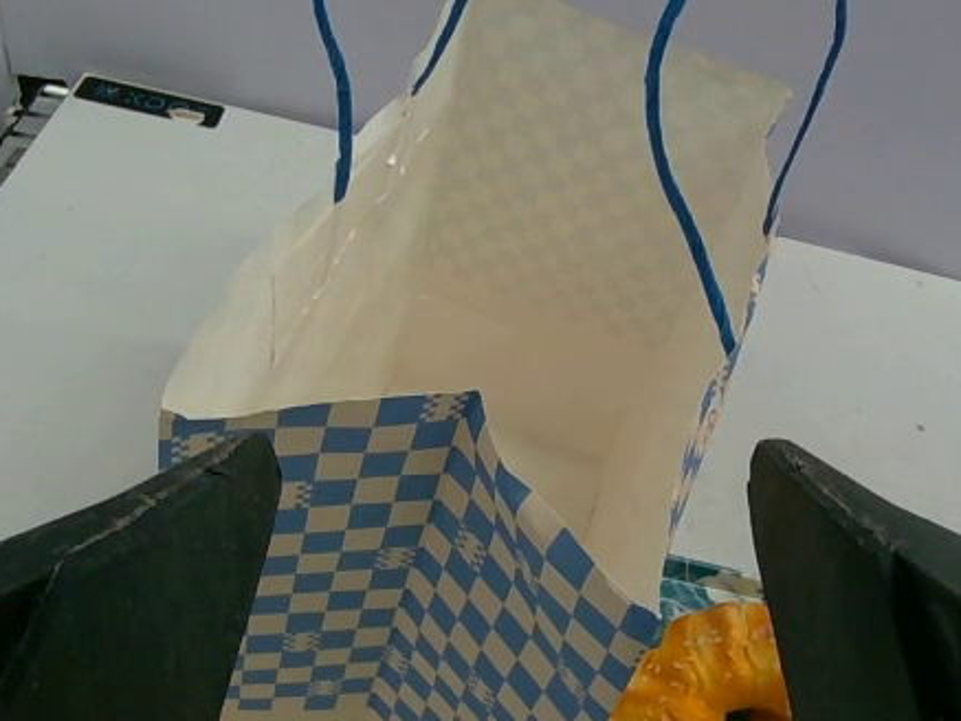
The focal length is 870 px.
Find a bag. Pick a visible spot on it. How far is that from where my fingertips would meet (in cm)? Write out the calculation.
Where the fingertips would meet: pixel (508, 457), depth ≈ 14.9 cm
Bag: pixel (480, 361), depth ≈ 53.4 cm
Ahead = object depth − fingertip depth = 53.4 − 14.9 = 38.5 cm
Right of the fingertips ≈ -3.1 cm
Down from the fingertips ≈ -1.6 cm
Straight-line distance = √(ahead² + right² + down²) = √(38.5² + (-3.1)² + (-1.6)²) = 38.7 cm
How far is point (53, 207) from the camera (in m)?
0.595
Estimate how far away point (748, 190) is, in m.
0.374
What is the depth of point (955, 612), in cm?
7.5
